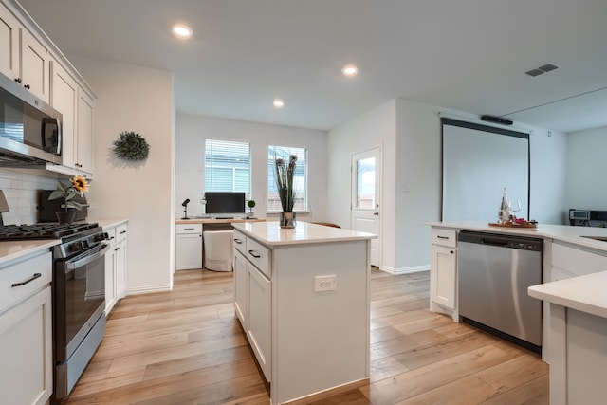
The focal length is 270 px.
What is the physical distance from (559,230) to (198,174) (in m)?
4.99

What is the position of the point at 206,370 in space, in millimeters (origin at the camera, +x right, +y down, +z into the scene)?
(-650, 1122, 1792)

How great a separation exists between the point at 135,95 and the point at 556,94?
19.1 feet

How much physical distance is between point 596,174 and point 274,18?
7640 mm

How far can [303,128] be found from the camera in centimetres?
586

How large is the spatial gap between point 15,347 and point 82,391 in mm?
667

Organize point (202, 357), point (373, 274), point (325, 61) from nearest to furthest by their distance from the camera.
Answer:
point (202, 357), point (325, 61), point (373, 274)

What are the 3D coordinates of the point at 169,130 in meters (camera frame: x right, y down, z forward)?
(-1.62, -0.87, 3.25)

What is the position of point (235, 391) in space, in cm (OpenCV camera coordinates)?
(-40, 112, 159)

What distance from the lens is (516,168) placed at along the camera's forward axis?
5.39 meters

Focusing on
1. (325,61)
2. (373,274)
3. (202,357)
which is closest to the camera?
(202,357)

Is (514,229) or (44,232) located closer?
(44,232)

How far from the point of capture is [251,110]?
470cm

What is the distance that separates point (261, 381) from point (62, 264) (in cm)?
133

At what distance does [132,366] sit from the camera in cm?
182

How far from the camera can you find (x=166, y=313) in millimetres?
2674

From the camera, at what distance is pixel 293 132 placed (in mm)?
5785

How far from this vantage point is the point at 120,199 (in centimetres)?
307

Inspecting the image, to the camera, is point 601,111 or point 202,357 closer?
point 202,357

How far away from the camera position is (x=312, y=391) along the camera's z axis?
5.07 feet

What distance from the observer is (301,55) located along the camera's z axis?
115 inches

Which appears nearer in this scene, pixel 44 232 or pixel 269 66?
pixel 44 232

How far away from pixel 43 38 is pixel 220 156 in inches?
129
